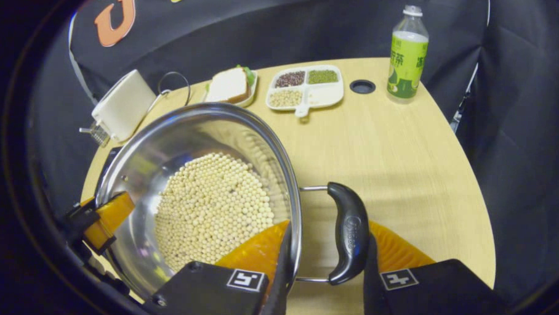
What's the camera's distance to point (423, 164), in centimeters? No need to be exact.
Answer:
Measured from the camera, point (423, 164) is 24 cm away.
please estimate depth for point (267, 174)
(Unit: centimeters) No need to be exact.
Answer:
As far as I can tell, point (267, 174) is 20 cm from the camera.
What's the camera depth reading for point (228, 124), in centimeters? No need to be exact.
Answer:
Point (228, 124) has a depth from the camera of 21 cm.
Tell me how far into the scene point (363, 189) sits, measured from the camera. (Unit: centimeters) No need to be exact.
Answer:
Point (363, 189) lies at roughly 25 cm from the camera.
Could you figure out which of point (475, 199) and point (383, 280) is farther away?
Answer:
Out of point (475, 199) and point (383, 280), the one further from the camera is point (475, 199).
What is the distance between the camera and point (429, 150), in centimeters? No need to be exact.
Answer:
The camera is separated from point (429, 150) by 24 cm.
